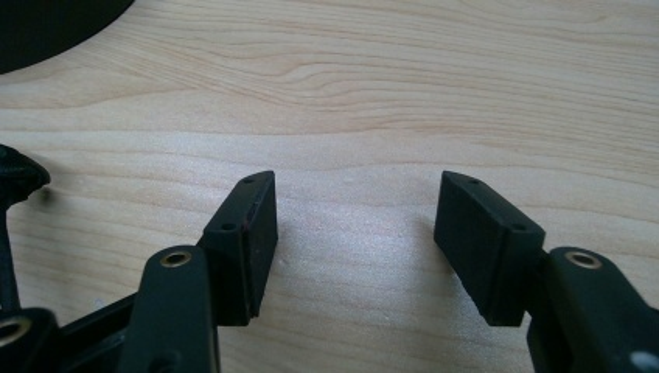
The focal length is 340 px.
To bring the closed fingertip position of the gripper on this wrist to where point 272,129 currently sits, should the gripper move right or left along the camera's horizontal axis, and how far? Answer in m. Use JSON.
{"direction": "left", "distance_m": 0.030}

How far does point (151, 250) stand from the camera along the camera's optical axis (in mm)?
106

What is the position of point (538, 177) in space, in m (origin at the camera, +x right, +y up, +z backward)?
(0.075, 0.003, -0.120)

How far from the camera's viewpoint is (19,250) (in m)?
0.106

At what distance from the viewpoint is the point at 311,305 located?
98mm

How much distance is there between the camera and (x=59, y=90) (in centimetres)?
14.0

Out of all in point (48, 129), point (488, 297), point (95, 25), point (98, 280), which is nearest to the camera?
point (488, 297)

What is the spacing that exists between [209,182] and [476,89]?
113 millimetres

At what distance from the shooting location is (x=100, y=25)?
0.514 ft

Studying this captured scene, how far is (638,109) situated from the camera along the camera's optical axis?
136 mm

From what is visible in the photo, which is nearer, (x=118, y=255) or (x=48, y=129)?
(x=118, y=255)

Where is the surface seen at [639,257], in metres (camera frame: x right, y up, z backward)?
(0.098, -0.022, -0.106)

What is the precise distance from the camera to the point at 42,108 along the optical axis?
0.443 feet

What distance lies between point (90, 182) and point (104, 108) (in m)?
0.035

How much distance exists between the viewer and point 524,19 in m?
0.164

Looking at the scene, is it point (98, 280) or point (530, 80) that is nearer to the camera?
point (98, 280)

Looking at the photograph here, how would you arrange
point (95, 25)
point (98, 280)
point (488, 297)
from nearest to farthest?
point (488, 297) < point (98, 280) < point (95, 25)

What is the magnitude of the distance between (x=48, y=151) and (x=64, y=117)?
0.016 m

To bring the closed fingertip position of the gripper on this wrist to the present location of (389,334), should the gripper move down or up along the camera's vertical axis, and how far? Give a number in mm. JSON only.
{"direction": "down", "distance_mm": 35}

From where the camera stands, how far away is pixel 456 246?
8.4cm

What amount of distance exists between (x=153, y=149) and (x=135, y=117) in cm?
1.9

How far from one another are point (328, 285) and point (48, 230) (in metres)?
0.093

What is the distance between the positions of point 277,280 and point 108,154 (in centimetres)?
8.0

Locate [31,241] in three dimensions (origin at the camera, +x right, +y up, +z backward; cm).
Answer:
(-9.5, -1.8, -10.7)

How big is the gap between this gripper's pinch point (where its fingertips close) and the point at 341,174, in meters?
0.014

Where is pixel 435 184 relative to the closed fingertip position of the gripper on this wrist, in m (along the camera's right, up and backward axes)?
(0.029, 0.007, -0.006)

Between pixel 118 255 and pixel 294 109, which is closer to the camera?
pixel 118 255
